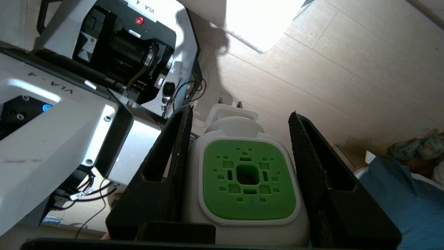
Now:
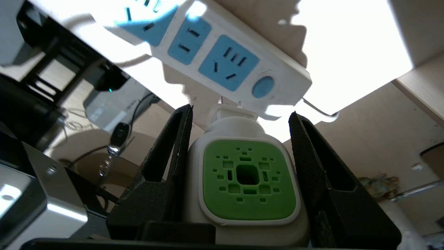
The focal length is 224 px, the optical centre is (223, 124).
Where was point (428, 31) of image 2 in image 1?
out of view
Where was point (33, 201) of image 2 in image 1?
[127, 118]
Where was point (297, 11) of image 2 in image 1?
out of view
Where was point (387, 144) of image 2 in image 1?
[425, 94]
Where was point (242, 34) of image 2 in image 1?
out of view
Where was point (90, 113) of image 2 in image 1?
hidden
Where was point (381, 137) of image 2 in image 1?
[416, 88]
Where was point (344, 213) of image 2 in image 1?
on the gripper
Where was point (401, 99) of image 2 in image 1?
[420, 43]
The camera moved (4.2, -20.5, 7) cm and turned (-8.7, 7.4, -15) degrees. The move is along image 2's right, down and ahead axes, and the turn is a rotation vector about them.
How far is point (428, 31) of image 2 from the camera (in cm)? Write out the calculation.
In image 1: out of view, so can't triangulate
Depth by eye ≈ 18.8 cm
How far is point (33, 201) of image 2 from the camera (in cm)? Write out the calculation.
In image 1: (127, 118)
Lens distortion: small
With the camera's turn undone = (127, 118) rotated by (8.7, -7.4, 15) degrees = (98, 51)
Parallax in y = 51 - 201 = -150 px
Pixels from centre = 51 - 124 = -73 px
Depth = (focal length × move down - pixels from centre × move ahead) / parallax = (224 × (-20.5) - (-73) × 7) / (-150) = (-4592 - (-511)) / (-150) = -4081 / (-150) = 27.2 cm
